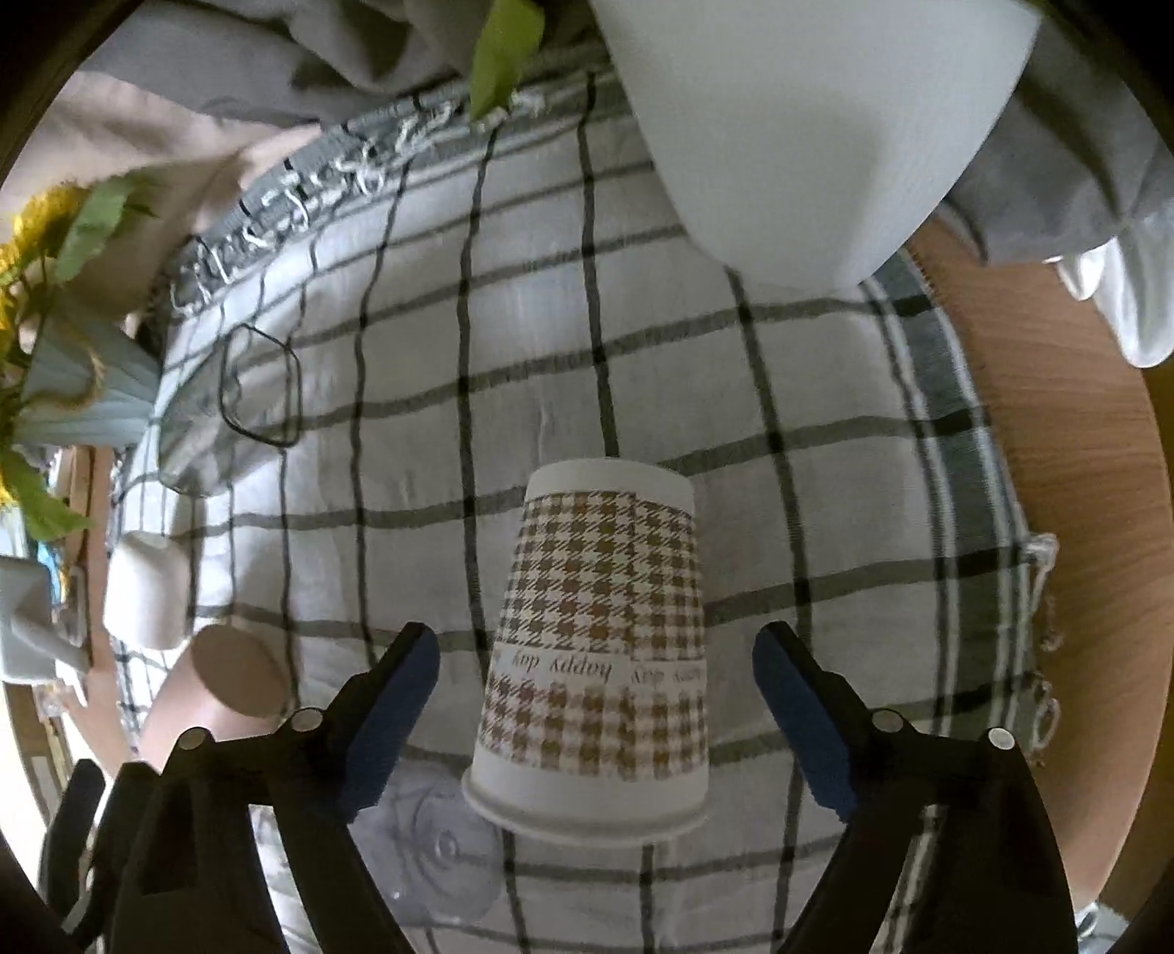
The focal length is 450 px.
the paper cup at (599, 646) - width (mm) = 58
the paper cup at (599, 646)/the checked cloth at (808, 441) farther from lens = checked cloth
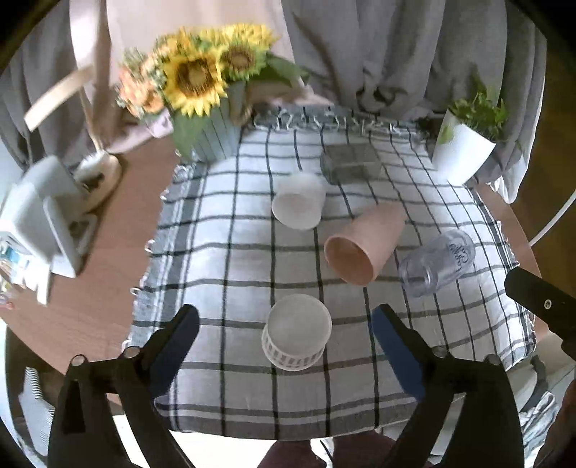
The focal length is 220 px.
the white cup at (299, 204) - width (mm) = 66
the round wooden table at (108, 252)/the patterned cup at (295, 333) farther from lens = round wooden table
